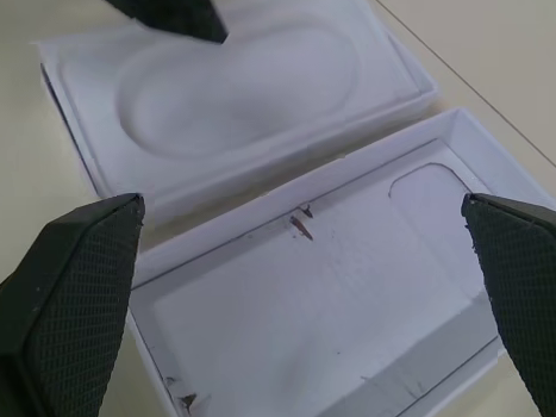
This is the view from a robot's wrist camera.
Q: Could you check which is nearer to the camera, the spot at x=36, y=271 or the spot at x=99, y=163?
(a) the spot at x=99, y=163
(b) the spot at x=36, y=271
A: (b)
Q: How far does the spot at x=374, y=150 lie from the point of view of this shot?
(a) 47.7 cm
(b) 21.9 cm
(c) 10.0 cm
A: (b)
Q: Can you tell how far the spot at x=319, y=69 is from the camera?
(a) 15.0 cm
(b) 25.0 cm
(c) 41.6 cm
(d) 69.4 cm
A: (b)
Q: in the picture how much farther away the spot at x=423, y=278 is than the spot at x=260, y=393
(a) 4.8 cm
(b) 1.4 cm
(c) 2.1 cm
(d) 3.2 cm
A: (d)
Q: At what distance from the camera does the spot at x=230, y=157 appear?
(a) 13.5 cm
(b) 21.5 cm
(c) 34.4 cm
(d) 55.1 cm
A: (b)
